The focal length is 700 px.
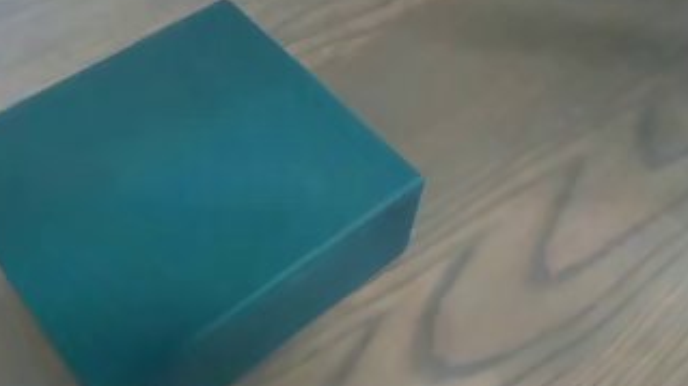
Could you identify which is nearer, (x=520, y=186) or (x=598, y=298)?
(x=598, y=298)

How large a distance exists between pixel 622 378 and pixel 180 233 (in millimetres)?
271

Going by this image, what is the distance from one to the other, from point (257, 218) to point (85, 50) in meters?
0.26

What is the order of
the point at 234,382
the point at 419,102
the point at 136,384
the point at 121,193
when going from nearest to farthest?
the point at 136,384, the point at 121,193, the point at 234,382, the point at 419,102

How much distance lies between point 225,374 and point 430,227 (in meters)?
0.17

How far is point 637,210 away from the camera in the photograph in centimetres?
48.7

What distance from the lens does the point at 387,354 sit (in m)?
0.41

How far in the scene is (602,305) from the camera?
443 millimetres

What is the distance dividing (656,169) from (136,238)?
0.37 metres

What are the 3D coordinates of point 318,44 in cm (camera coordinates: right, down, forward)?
(-2.1, -11.6, 55.5)

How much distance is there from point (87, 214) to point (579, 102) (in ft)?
1.22

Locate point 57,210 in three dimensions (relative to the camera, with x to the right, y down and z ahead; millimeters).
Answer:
(-147, 9, 353)

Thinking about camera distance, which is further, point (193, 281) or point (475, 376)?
point (475, 376)

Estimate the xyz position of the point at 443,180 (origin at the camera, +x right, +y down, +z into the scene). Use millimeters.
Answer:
(68, -9, 490)

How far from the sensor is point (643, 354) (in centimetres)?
42.6

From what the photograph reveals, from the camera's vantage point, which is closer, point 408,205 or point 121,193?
point 121,193

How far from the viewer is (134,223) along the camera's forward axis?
352 millimetres

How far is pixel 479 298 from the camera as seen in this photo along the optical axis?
43.9 centimetres

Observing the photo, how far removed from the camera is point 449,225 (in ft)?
1.54

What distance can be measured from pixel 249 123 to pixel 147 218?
0.08 m

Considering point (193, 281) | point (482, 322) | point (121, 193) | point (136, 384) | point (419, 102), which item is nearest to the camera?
point (136, 384)

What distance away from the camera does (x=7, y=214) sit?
0.35m

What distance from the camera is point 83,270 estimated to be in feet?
1.10
